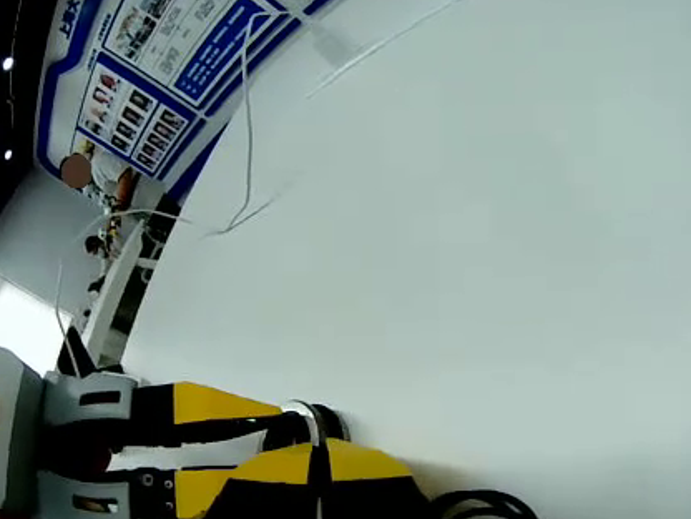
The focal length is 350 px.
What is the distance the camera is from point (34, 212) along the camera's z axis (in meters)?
3.202

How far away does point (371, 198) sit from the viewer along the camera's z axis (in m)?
0.216

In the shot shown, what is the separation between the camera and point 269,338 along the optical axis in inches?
8.62

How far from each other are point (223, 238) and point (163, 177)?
3.540 m

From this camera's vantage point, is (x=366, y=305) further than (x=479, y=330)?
Yes

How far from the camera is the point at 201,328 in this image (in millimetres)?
312

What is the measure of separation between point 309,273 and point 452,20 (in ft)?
0.908

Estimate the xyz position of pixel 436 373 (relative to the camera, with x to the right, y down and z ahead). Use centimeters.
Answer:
(3.5, 4.3, 12.5)

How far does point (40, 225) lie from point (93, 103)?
1.994 metres

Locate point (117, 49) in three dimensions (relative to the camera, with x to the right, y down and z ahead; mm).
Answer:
(-1766, -1723, 1990)

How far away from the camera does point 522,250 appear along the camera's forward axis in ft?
0.408

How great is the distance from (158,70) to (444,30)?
2.776 meters

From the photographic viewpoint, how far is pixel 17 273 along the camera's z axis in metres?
2.936

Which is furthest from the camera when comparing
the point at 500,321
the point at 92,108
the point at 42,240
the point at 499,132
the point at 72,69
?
the point at 42,240

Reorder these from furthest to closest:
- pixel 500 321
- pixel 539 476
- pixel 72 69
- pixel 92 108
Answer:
1. pixel 92 108
2. pixel 72 69
3. pixel 500 321
4. pixel 539 476

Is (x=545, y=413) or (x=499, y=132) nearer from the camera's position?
(x=545, y=413)

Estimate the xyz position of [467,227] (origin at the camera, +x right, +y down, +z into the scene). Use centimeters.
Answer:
(5.5, -1.5, 15.0)

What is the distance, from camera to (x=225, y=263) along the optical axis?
0.350 meters

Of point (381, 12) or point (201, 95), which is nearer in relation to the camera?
point (381, 12)

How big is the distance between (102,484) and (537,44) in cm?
33.5

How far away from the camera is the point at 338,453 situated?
3.76 inches

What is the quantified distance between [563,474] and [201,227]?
0.525 metres

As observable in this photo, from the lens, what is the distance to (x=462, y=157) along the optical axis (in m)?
0.174
